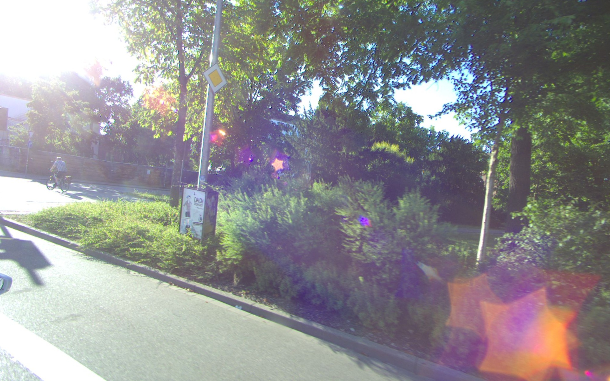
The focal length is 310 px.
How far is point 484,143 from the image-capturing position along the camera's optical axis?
5943mm

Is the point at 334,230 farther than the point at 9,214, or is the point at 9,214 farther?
the point at 9,214

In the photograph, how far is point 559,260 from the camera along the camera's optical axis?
3.90 meters

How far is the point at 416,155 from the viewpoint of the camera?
37100 mm

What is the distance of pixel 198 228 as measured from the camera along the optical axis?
5.80m

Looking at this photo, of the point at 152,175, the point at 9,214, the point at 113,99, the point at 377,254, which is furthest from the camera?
the point at 113,99

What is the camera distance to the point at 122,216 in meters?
7.79

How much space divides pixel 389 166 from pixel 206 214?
77.1 feet

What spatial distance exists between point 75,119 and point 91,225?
31.4m

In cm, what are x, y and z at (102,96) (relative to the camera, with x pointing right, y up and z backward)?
(-3196, 1542, -4912)

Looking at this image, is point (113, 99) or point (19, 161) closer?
point (19, 161)

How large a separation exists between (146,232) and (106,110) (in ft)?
179

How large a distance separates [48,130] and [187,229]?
107 feet

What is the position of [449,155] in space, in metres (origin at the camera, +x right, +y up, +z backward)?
(16.53, 4.81, -36.23)

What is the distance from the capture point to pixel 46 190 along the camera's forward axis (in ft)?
57.4

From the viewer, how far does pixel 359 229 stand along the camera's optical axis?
13.0ft

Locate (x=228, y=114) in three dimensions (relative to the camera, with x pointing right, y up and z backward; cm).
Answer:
(-258, 270, -1037)

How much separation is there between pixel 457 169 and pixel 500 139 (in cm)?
3255

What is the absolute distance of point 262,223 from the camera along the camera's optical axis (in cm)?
468

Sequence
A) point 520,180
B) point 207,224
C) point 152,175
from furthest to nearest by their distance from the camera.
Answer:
point 152,175, point 520,180, point 207,224

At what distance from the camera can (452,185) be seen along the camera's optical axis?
36.9m

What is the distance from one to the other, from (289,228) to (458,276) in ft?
8.61

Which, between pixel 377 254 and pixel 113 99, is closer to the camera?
pixel 377 254
